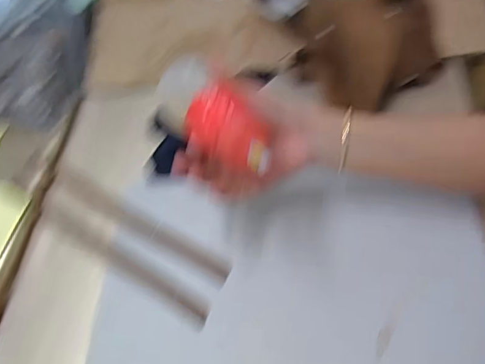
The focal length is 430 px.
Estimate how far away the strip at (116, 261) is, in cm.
46.7
